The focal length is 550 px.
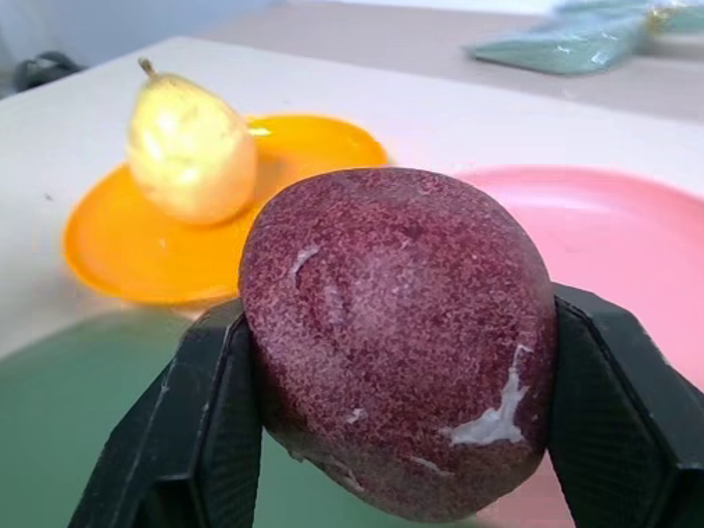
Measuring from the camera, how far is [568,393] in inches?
3.05

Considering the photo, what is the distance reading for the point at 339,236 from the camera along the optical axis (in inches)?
3.14

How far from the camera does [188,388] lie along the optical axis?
6.7 centimetres

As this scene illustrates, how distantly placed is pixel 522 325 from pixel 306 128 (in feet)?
1.10

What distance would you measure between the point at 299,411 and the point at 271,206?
1.41 inches

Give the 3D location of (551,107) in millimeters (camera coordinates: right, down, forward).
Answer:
(148, -116, 412)

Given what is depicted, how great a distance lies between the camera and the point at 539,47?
1.536 feet

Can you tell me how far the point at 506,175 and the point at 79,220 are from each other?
25.5cm

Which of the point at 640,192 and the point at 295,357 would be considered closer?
the point at 295,357

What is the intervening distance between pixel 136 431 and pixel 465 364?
1.66 inches

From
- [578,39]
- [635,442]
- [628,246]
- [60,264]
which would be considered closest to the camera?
[635,442]

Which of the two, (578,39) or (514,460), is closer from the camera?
(514,460)

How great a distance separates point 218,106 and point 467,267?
10.06 inches

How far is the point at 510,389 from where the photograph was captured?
7.5 cm

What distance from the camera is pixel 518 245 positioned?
0.275ft

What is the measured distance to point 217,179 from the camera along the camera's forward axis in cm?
30.0

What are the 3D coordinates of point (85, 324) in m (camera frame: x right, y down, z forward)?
(-0.136, 0.031, 0.274)

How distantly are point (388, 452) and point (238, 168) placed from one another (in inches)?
10.00

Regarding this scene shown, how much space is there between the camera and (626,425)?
0.209 ft

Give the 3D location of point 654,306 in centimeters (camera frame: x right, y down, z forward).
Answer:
(12.6, 1.8, 23.0)

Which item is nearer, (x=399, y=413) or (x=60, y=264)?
(x=399, y=413)

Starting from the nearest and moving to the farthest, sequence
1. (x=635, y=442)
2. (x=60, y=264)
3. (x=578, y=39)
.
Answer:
1. (x=635, y=442)
2. (x=60, y=264)
3. (x=578, y=39)

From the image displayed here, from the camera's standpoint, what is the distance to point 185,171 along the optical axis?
0.959 feet
